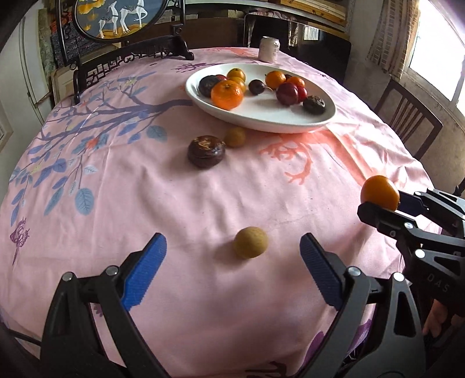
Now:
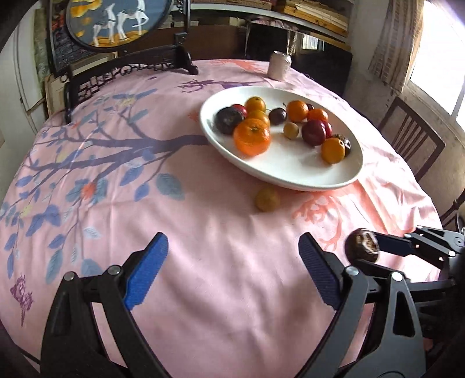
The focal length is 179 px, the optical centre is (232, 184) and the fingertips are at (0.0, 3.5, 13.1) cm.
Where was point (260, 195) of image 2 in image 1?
[228, 133]
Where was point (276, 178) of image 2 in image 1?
[242, 119]
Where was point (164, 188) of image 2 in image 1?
[153, 134]
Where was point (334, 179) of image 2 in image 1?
[301, 122]
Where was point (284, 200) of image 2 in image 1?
[252, 141]
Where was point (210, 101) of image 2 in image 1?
[196, 74]
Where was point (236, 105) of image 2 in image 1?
[218, 75]
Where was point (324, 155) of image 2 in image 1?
[296, 109]
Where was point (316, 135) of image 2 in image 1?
[289, 96]
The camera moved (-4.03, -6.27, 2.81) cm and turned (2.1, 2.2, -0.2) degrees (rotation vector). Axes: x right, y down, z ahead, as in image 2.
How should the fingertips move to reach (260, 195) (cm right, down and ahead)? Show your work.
Same point in image 1: (228, 133)
Lens distortion: small
Without the rotation = (228, 133) rotated by (-2.1, -2.2, 0.2) degrees = (221, 140)
Parallax in y = 140 - 195 = -55 px
Pixels from centre = 140 - 184 = -44 px
Depth = (focal length * move down - pixels from centre * move ahead) / parallax = (179 * (-6.27) - (-44) * 2.81) / (-55) = (-1122.33 - (-123.64)) / (-55) = -998.69 / (-55) = 18.2 cm
Right of the camera = (x - centre x) * depth / focal length = (260 - 232) * 18.2 / 179 = 2.8 cm
Down from the camera = (y - centre y) * depth / focal length = (195 - 184) * 18.2 / 179 = 1.1 cm
Offset = (right, down, depth) - fingertips = (2.8, 1.1, 18.2) - (0.0, 3.5, 13.1) = (2.8, -2.4, 5.1) cm
Between the fingers? no
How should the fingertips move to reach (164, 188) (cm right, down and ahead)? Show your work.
Same point in image 1: (153, 134)
Lens distortion: too large to triangulate
Estimated depth: about 18.3 cm
Right of the camera: about -7.3 cm
Down from the camera: about 0.4 cm
Offset = (right, down, depth) - fingertips = (-7.3, 0.4, 18.3) - (0.0, 3.5, 13.1) = (-7.3, -3.1, 5.2) cm
Between the fingers? no
